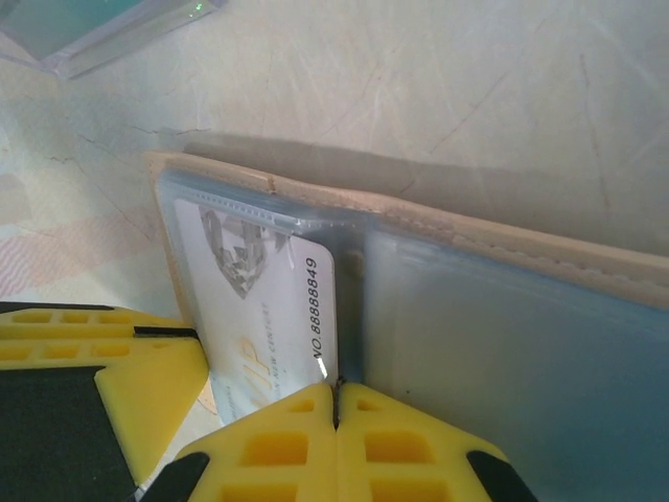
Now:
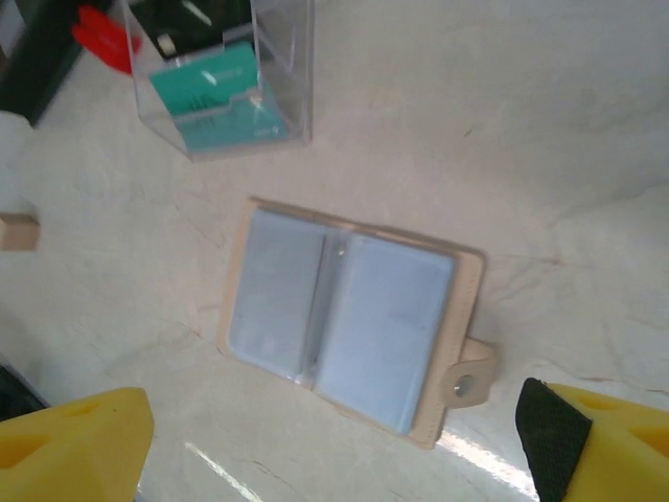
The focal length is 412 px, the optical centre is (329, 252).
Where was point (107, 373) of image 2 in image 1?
hidden
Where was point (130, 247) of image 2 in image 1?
[58, 230]
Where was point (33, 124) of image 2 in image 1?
out of view
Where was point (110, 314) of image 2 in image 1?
hidden
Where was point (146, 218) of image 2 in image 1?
[57, 185]
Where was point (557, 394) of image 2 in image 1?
on the gripper
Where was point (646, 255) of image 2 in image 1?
out of view
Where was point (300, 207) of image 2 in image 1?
[252, 159]
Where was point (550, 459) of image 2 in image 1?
on the gripper
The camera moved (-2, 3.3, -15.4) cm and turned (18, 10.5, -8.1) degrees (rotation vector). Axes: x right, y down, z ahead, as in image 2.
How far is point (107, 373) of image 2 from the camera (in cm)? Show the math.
In image 1: hidden, so can't triangulate
Estimated depth ≈ 35.6 cm
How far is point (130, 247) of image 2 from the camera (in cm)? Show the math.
In image 1: (58, 230)
Lens distortion: small
With the camera's turn undone = (58, 230) rotated by (-18, -10.5, 8.1) degrees = (-76, 317)
Disparity in x = -76 − 130 = -206 px
Pixels from centre = -76 − 329 = -405 px
Depth = (focal length × move right − pixels from centre × move ahead) ÷ disparity = (412 × (-2) − (-405) × (-15.4)) ÷ (-206) = (-824 − 6237) ÷ (-206) = -7061 ÷ (-206) = 34.3 cm
